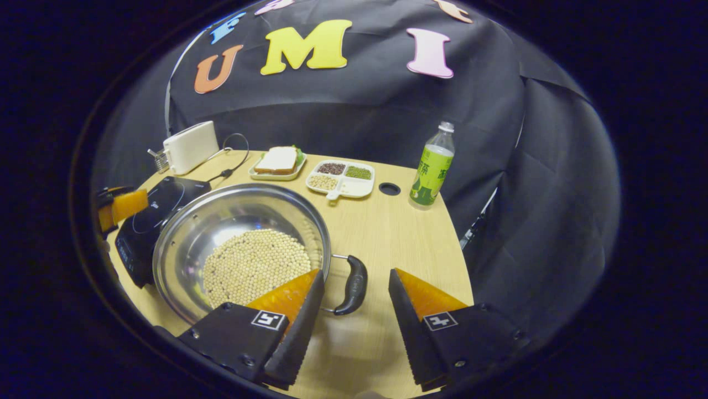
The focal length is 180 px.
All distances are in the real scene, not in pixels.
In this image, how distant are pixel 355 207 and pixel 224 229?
26.9 cm

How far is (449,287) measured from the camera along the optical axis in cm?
22.8

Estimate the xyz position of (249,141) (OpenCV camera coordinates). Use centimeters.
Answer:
(-47.5, -31.3, 64.4)

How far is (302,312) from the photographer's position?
79 millimetres

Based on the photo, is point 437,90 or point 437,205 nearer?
point 437,205

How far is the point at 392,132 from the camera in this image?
600mm

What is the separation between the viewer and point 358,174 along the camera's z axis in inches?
18.25

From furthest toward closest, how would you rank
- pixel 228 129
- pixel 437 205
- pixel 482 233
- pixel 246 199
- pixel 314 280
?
pixel 482 233
pixel 228 129
pixel 437 205
pixel 246 199
pixel 314 280

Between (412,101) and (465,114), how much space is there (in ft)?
0.70

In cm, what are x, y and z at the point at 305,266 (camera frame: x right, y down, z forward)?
(-7.0, 9.9, 22.5)

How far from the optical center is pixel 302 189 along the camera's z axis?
414 millimetres

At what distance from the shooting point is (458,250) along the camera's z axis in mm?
293

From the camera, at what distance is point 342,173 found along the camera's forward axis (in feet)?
1.53

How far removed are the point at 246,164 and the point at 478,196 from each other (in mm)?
965

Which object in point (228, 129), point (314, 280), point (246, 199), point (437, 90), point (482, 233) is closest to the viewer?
point (314, 280)

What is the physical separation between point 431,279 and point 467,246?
31.38 inches

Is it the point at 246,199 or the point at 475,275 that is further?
the point at 475,275

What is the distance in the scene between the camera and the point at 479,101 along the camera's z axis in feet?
1.45

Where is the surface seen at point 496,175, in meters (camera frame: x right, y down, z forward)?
(0.635, -0.145, 0.610)

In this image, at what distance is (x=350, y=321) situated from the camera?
18.4 centimetres

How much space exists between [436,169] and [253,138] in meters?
0.73

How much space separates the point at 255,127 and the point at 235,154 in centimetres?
17.1
